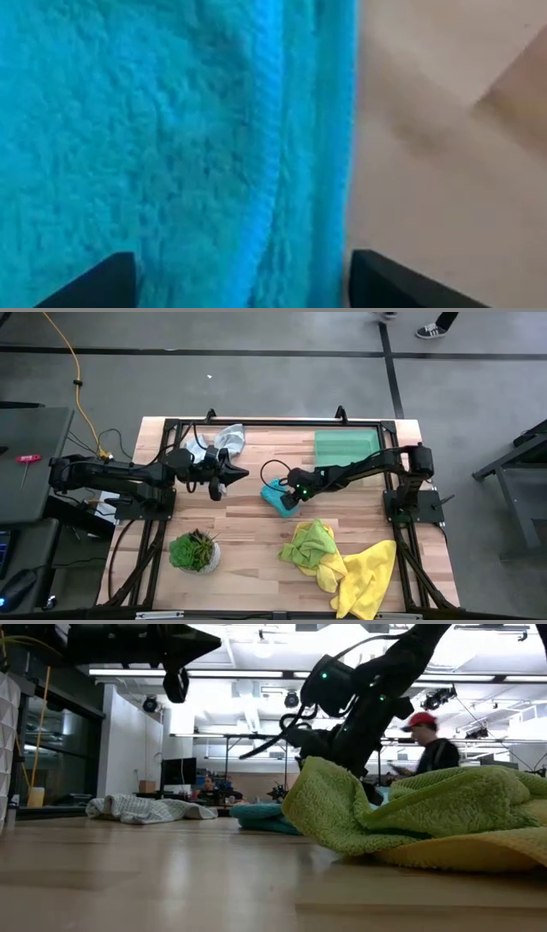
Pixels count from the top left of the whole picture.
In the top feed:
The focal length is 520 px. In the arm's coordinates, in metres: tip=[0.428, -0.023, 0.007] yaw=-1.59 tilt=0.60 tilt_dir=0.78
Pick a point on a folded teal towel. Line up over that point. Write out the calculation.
Folded teal towel: pixel (144, 136)
Going straight down, the gripper lands at: (256, 271)
Gap right in the picture: about -0.028 m
Gap up in the picture: about 0.030 m
Picture right, in the arm's axes = (cos(yaw), sin(yaw)) = (cos(-1.59), sin(-1.59)) = (-0.019, -1.000)
Picture up, in the arm's axes = (-sin(yaw), cos(yaw)) = (1.000, -0.019)
Move = gap right * picture right + gap up * picture up = -0.028 * (-0.019, -1.000) + 0.030 * (1.000, -0.019) = (0.031, 0.027) m
Target = tip + move = (0.428, -0.023) + (0.031, 0.027) = (0.459, 0.004) m
Distance to move = sqrt(0.031^2 + 0.027^2) = 0.041 m
Lined up before the move (within 0.02 m)? 0.041 >= 0.02, so no
